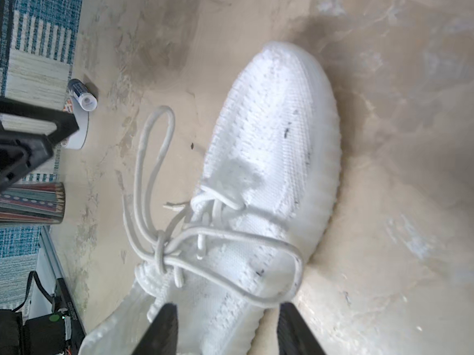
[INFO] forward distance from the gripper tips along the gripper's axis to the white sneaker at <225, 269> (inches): 2.6
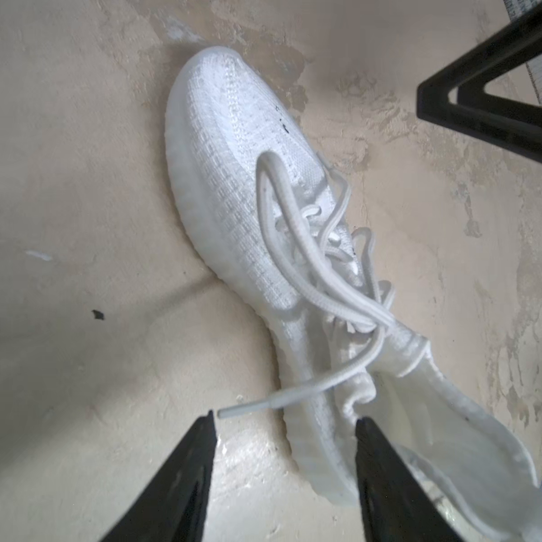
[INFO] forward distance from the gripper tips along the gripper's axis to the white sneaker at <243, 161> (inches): 3.5
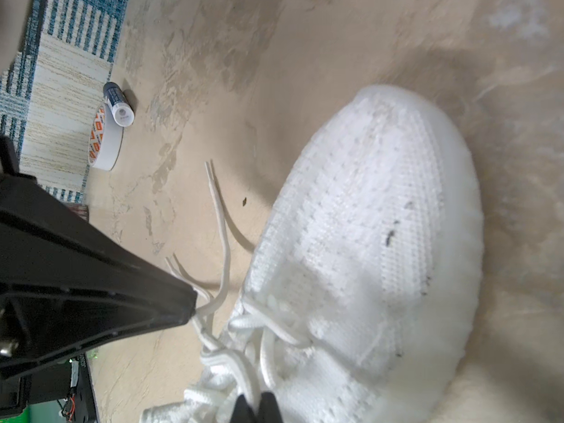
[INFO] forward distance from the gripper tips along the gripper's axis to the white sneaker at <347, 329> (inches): 1.0
